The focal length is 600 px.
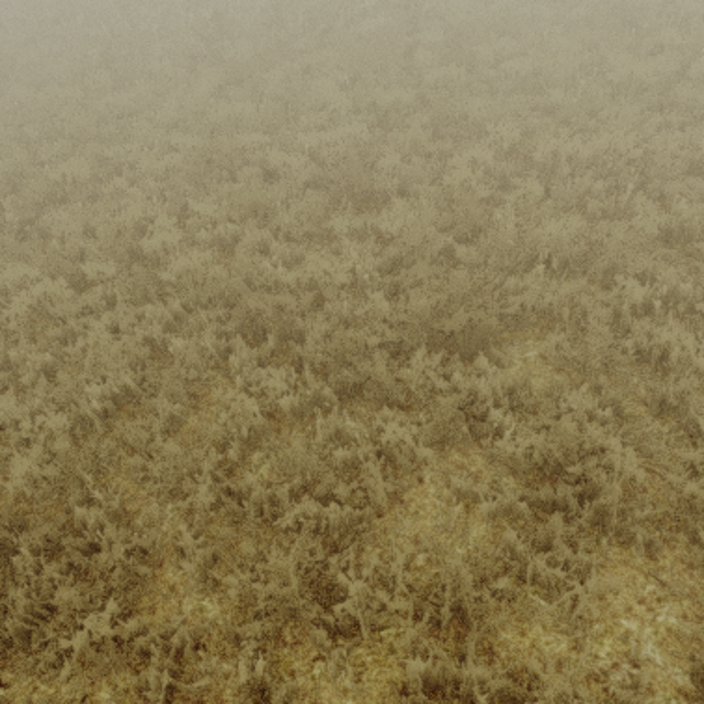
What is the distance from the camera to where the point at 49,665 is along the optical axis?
4.03 metres

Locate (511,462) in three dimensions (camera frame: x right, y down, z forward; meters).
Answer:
(1.25, 0.87, 5.23)

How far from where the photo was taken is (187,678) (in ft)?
13.4

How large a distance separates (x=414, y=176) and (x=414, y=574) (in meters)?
5.25

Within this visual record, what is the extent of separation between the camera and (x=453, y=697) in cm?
402

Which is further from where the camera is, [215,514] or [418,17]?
[418,17]

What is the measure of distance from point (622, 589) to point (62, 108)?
1173 centimetres

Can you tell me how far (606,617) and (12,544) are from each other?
4.31m

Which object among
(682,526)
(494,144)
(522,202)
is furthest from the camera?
(494,144)

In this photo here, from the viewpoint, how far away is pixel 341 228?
7.22m

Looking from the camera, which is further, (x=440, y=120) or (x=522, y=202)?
(x=440, y=120)

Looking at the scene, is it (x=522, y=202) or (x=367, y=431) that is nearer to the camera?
(x=367, y=431)

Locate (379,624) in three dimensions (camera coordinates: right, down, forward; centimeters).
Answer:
(14, 182, 425)

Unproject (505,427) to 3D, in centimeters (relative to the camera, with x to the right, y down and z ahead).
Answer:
(121, 59, 523)

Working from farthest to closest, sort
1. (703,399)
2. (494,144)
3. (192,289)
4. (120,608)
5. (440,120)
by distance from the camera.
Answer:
(440,120) → (494,144) → (192,289) → (703,399) → (120,608)

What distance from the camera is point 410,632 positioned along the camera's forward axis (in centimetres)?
401

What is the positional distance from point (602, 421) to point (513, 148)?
5.12 meters

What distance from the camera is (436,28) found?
39.5 feet

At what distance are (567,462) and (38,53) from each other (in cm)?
1537

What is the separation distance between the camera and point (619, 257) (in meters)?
6.45

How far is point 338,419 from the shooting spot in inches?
220

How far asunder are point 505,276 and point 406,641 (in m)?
3.90

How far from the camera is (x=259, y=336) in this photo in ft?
20.6
